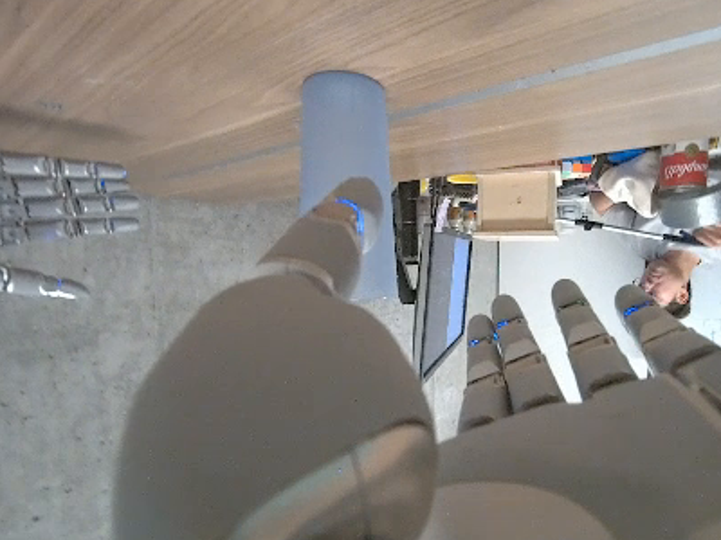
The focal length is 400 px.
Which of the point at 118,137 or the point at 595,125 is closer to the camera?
the point at 595,125

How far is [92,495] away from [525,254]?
7.149 ft

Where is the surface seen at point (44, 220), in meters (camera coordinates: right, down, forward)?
(-0.309, -0.042, 0.469)

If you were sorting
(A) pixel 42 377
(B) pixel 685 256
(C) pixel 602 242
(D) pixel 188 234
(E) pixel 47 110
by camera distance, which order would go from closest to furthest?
(E) pixel 47 110 → (A) pixel 42 377 → (D) pixel 188 234 → (B) pixel 685 256 → (C) pixel 602 242

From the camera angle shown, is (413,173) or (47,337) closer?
(413,173)

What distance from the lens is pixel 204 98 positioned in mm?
415

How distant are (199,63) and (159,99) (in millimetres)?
103

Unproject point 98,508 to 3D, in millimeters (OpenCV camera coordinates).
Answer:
(-539, 466, 919)

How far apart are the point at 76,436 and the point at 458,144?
912 mm

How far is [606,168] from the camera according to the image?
712 mm

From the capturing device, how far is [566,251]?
2.15 meters

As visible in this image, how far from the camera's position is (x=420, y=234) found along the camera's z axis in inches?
36.82

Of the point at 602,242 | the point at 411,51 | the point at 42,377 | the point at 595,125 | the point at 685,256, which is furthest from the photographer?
the point at 602,242

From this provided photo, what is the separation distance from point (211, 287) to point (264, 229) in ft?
0.70

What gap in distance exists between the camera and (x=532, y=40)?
0.887 ft

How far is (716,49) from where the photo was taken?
25.5 centimetres

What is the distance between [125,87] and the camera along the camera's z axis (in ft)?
1.32

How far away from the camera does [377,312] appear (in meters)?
1.58

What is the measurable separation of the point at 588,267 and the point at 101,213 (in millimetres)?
2197

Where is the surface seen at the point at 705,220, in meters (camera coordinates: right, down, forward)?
(0.560, -0.077, 0.568)

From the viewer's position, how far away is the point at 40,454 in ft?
2.81

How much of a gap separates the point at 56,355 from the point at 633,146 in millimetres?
1056

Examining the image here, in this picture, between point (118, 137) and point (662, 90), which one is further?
point (118, 137)
